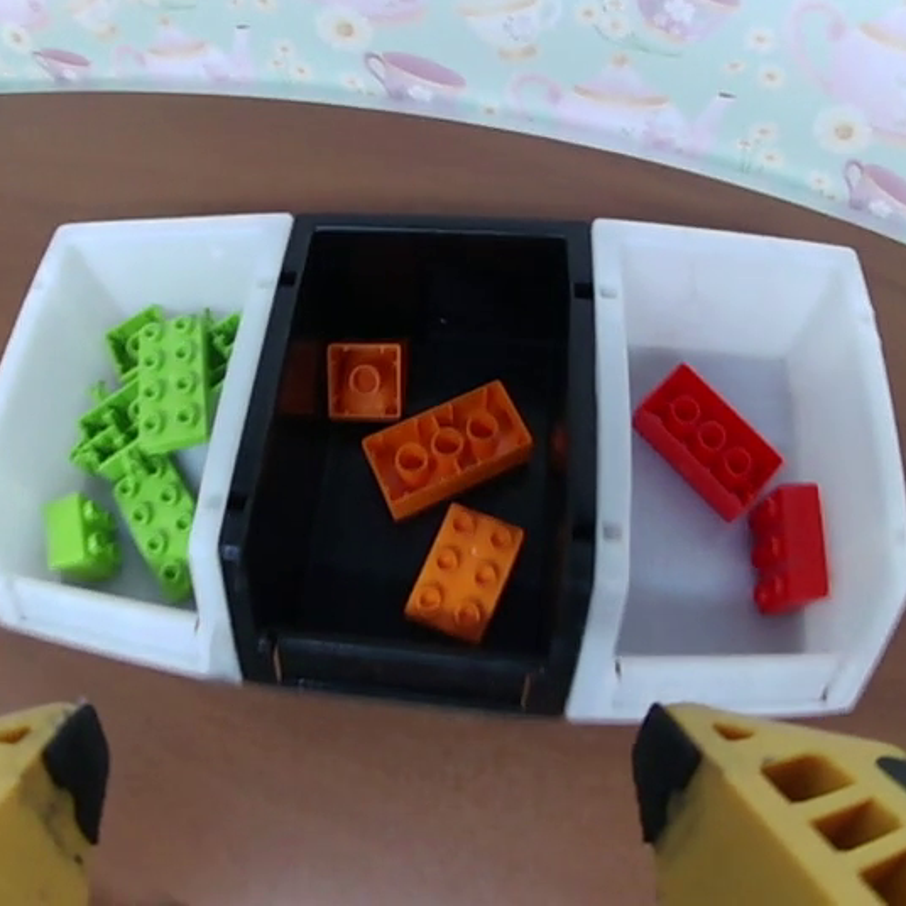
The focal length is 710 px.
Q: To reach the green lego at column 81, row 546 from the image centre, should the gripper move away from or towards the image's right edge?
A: away from
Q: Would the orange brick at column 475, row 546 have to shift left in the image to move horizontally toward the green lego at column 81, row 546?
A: yes
